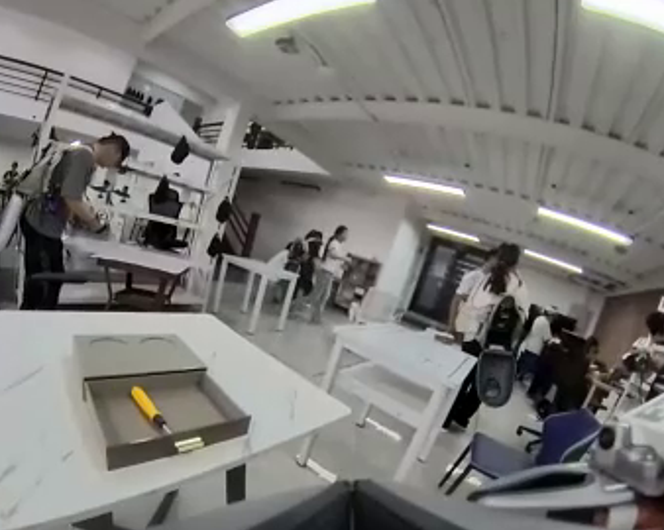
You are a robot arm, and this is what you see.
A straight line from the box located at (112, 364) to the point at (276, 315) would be 3936 millimeters long.
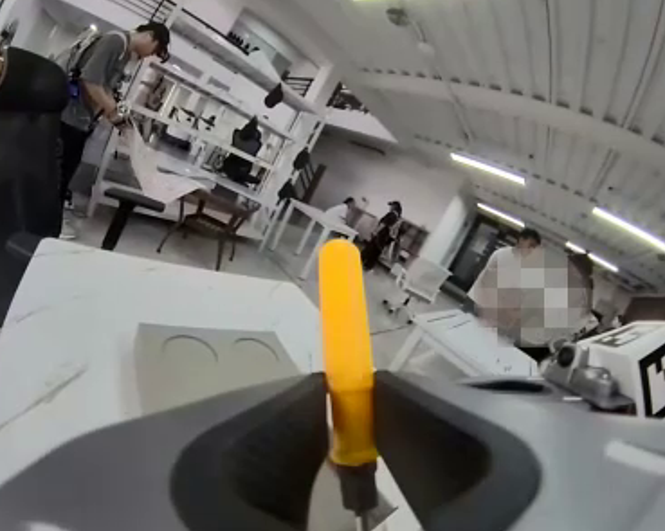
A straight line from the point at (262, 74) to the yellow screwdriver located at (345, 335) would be 3057 millimeters long.
